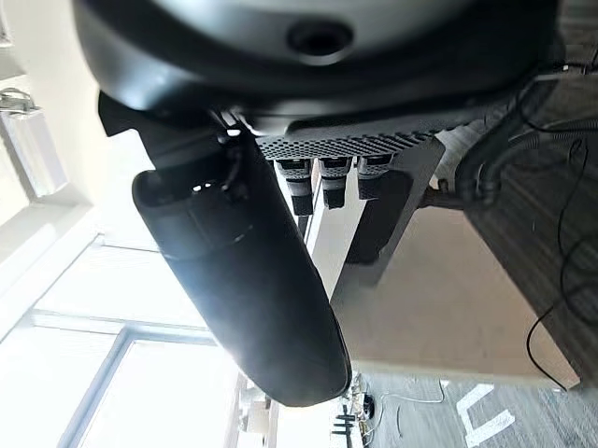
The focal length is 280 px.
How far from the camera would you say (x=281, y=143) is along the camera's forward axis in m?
0.073

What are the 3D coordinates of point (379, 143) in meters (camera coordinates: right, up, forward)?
(0.021, 0.023, 0.072)

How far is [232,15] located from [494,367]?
915 millimetres

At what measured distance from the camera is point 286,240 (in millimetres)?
71

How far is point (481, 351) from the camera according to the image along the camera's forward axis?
73.6 cm

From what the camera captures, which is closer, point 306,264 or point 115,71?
point 115,71

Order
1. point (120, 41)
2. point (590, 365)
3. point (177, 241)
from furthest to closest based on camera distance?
1. point (590, 365)
2. point (177, 241)
3. point (120, 41)

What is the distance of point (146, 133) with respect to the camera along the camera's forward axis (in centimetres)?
5.4

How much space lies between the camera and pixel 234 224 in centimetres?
6.3

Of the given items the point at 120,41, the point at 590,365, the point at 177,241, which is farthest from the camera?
the point at 590,365

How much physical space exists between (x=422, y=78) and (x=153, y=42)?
0.042 m

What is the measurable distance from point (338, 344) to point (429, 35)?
7.7cm

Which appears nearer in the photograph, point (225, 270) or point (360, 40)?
point (360, 40)

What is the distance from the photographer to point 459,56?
4.5 centimetres

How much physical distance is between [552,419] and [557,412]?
3.0cm

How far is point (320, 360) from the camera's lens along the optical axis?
0.082 meters

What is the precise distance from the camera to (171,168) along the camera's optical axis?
0.058m

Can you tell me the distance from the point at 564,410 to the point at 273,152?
3.913ft

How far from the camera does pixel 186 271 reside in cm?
6.6

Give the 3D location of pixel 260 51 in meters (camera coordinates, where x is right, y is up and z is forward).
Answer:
(-0.006, 0.028, 0.043)

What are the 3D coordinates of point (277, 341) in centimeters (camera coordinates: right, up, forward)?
(-0.6, -2.9, 7.7)

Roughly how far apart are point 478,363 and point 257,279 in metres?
0.852

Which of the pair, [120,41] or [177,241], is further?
[177,241]
